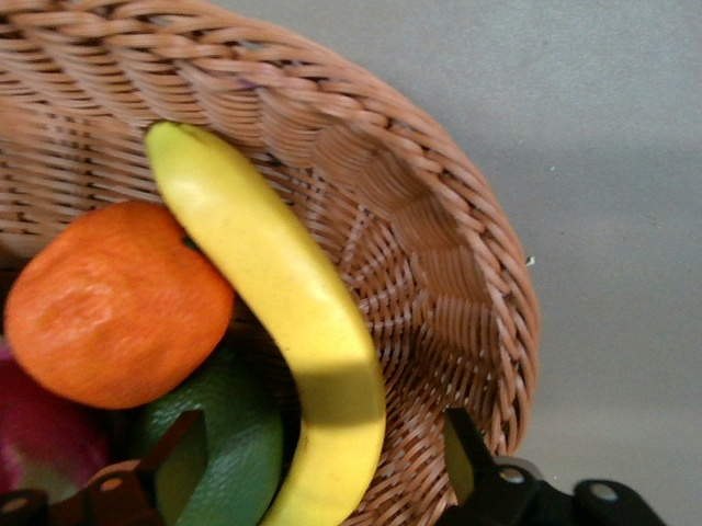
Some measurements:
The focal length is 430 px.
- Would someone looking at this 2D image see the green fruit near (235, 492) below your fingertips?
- Yes
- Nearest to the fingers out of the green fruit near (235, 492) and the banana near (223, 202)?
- The green fruit
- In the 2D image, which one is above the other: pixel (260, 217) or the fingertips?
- Pixel (260, 217)
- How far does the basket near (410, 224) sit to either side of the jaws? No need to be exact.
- Right: 3 cm
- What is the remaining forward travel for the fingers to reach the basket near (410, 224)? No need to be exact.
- 2 cm
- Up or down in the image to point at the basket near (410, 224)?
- Up
